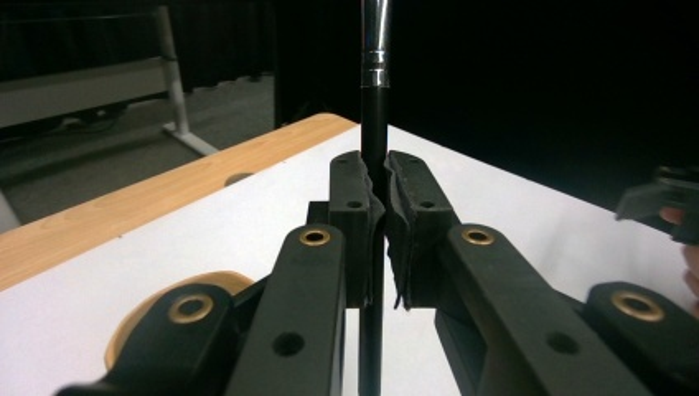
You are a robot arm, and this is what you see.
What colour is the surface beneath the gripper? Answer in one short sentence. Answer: The surface beneath the gripper is white.
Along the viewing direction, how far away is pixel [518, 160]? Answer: roughly 2.3 ft
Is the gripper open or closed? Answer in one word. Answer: Closed
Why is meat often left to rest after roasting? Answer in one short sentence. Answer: Resting helps the meat keep more of its juices when it is cut.
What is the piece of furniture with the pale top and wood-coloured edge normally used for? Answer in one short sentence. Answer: It is a table, normally used for putting things on or working at.
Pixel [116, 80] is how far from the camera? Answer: roughly 4.7 ft
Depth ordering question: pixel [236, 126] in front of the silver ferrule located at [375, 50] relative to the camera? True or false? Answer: false
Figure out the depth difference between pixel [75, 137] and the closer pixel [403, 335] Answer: roughly 4.5 ft
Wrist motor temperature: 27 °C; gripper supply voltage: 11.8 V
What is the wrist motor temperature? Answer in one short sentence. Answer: The wrist motor temperature is 27 °C.
